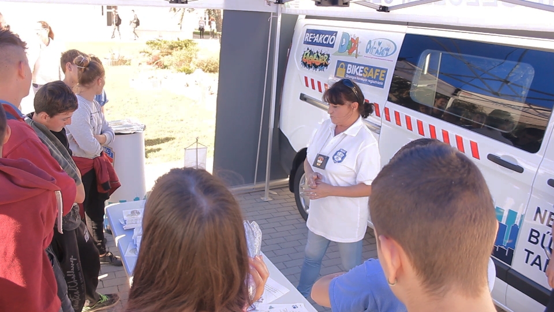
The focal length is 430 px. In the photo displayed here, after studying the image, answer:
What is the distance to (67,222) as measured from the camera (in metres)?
2.43

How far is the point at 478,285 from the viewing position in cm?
91

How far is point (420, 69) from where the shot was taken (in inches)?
136

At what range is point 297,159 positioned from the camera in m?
4.70

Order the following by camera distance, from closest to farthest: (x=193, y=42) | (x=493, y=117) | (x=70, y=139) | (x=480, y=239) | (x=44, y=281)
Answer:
(x=480, y=239)
(x=44, y=281)
(x=493, y=117)
(x=70, y=139)
(x=193, y=42)

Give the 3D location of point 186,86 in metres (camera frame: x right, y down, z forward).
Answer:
(-2.50, -1.91, 11.87)

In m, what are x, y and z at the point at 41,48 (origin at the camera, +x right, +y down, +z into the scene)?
(-3.25, -1.48, 5.97)

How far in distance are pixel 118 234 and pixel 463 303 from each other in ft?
6.95

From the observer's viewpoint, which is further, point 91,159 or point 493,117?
point 91,159

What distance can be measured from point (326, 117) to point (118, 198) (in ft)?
7.63

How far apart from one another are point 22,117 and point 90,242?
1.01 metres

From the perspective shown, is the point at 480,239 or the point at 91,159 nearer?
the point at 480,239

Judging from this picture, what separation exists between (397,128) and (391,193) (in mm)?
2753

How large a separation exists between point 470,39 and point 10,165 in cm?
293

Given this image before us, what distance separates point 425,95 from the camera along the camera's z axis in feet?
11.1

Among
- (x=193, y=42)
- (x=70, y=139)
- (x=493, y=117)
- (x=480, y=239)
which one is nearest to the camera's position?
(x=480, y=239)

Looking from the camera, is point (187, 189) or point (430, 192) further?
point (187, 189)

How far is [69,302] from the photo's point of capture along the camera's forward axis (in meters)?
2.28

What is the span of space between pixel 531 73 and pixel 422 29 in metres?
1.04

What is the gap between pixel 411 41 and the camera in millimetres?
3537

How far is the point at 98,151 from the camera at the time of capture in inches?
136

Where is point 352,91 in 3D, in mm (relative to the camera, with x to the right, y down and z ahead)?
(481, -414, 2758)

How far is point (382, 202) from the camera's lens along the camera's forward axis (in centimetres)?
97
